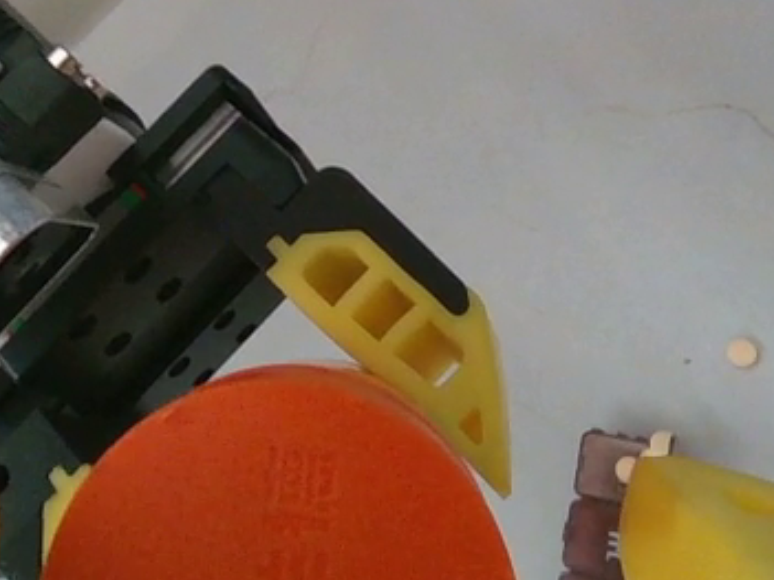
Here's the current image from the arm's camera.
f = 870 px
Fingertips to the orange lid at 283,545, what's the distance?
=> Approximately 8 millimetres
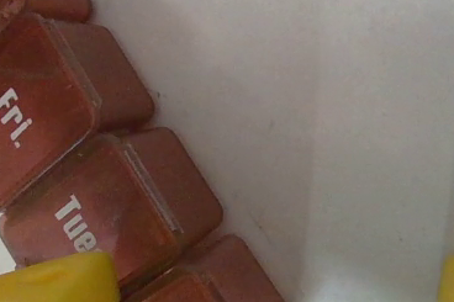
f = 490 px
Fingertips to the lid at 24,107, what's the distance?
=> Approximately 60 millimetres
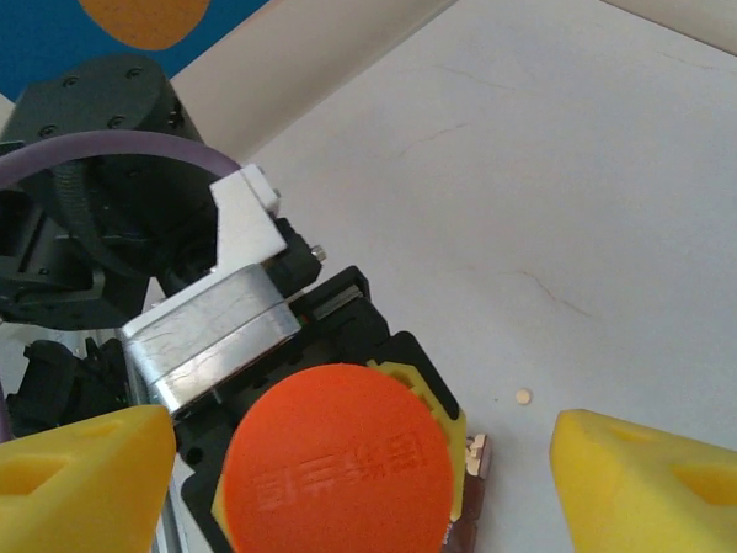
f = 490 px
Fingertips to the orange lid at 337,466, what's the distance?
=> Approximately 10 millimetres
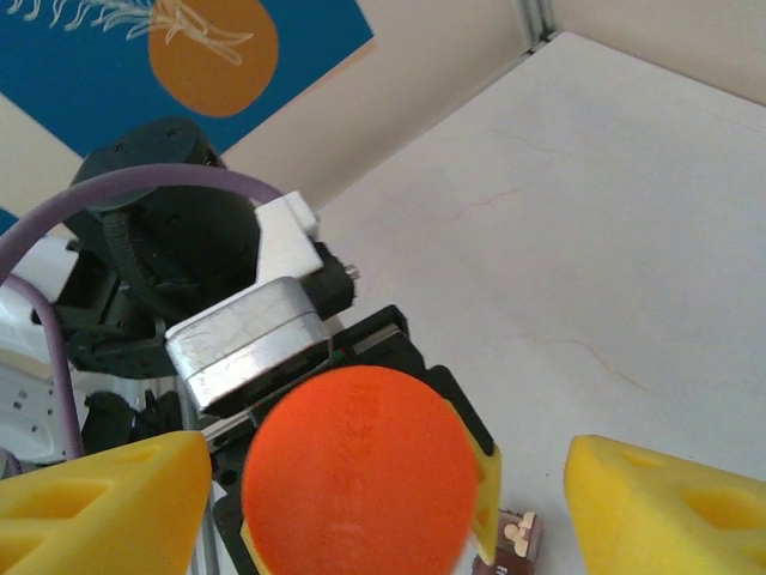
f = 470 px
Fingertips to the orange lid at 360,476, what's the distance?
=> Approximately 7 millimetres
